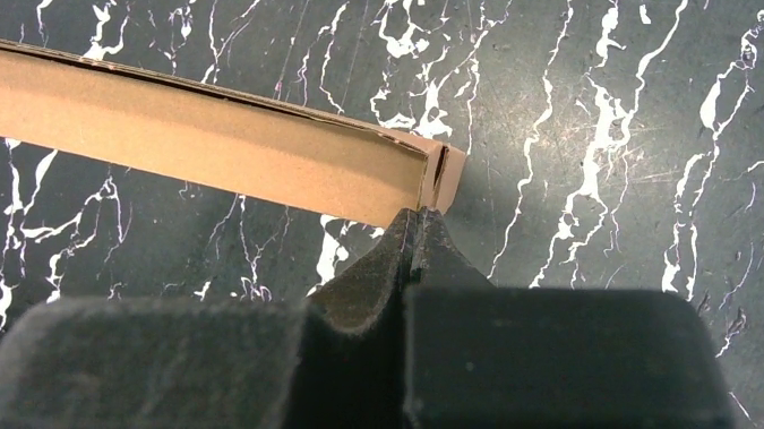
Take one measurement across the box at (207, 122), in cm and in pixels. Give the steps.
Real size: about 3.3 cm
Edge pixels: (194, 182), (216, 88)
Size in pixels = sqrt((216 - 194)^2 + (182 - 88)^2) = 97 px
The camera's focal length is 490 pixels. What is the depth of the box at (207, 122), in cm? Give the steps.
Distance from the camera = focal length * real size / size in pixels = 490 * 3.3 / 97 = 16.7 cm
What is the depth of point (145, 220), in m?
0.305
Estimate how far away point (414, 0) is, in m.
0.291
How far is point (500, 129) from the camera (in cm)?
28.8
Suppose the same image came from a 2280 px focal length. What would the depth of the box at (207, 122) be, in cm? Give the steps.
Distance from the camera = focal length * real size / size in pixels = 2280 * 3.3 / 97 = 77.6 cm
